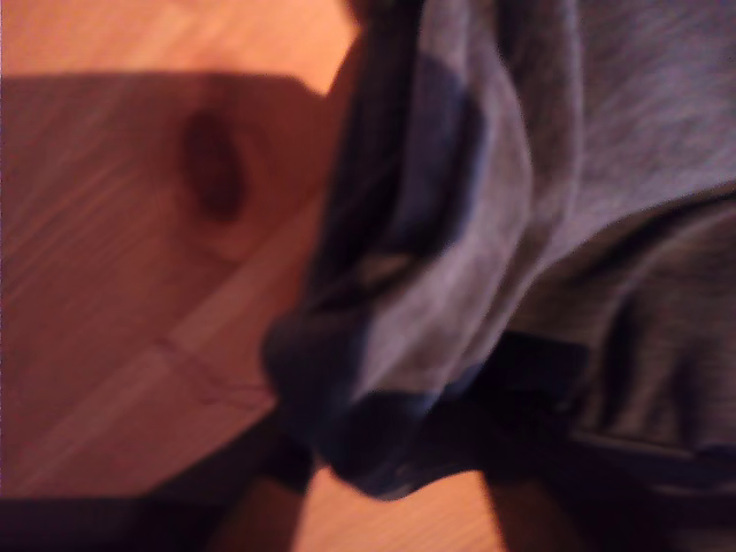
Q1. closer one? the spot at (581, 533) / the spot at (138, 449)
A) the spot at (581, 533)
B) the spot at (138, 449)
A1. A) the spot at (581, 533)

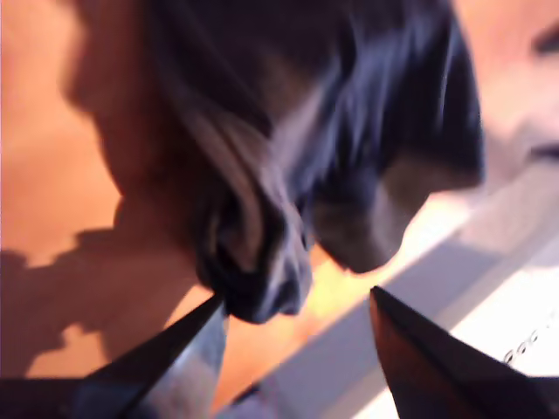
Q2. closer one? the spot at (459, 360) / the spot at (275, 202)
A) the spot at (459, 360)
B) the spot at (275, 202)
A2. A) the spot at (459, 360)

